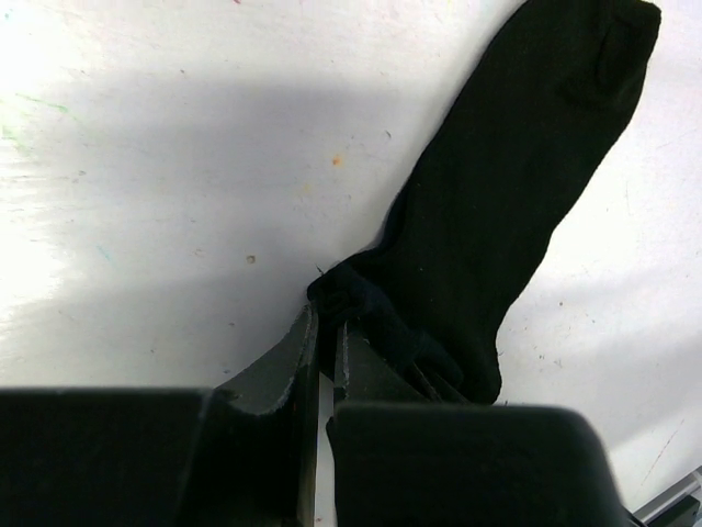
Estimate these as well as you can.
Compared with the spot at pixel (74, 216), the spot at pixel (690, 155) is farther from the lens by fourteen centimetres.
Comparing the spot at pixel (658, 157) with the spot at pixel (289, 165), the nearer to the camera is the spot at pixel (289, 165).
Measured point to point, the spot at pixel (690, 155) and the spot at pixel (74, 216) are thirty-two centimetres apart.
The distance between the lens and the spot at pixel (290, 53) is thirteen centimetres.
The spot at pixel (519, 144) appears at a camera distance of eighteen centimetres.
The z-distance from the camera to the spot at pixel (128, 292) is twelve centimetres.
